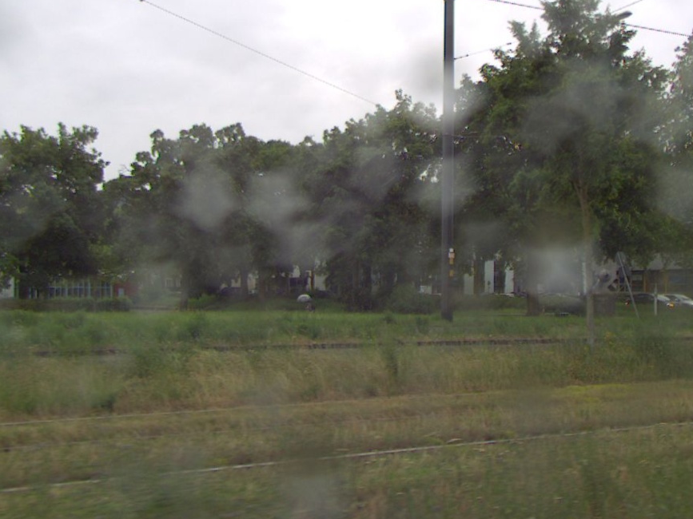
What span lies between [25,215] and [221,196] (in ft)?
32.0

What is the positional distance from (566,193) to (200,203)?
2442 cm

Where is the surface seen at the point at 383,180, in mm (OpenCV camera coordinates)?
(1726, -3669, 37809)

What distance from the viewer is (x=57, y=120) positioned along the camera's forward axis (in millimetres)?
41587

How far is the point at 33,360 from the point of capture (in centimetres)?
1101

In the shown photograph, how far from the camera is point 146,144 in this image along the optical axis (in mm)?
40154

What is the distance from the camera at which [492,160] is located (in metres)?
35.3

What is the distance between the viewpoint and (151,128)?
40.4 metres

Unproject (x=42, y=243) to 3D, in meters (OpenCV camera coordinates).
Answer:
(-15.19, -0.74, 39.05)

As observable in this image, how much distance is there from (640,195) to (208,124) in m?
21.3

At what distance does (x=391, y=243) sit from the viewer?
64547mm

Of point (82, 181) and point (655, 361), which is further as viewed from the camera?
point (82, 181)

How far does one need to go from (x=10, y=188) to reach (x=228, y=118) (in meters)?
11.3

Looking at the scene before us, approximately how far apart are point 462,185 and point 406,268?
30.2m

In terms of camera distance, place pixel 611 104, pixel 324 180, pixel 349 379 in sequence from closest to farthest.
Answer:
pixel 349 379 → pixel 611 104 → pixel 324 180

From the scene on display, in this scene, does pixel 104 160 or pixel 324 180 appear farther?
pixel 104 160

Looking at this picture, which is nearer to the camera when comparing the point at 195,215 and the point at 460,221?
the point at 460,221

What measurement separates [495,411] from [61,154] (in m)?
36.0

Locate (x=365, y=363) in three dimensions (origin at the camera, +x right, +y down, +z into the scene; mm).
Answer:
(292, 1585, 12443)

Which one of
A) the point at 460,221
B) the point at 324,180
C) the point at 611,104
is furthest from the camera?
the point at 324,180

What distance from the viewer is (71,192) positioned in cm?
4025

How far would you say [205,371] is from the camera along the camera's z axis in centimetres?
1176

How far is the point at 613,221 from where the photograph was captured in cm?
3421
